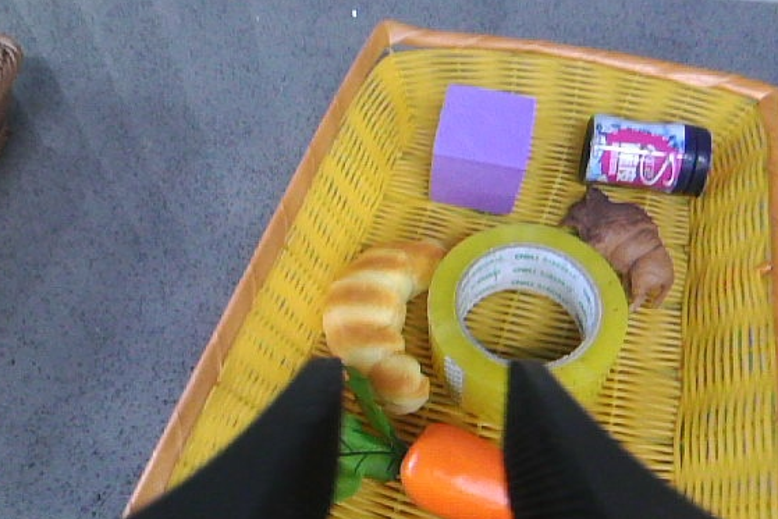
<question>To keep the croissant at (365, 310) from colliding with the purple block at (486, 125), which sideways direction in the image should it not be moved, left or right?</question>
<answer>right</answer>
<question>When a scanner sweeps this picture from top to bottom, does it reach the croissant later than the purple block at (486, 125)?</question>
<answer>yes</answer>
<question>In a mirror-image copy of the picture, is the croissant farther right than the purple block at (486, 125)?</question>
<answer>yes</answer>
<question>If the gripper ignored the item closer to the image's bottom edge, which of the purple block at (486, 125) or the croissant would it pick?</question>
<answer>the purple block</answer>
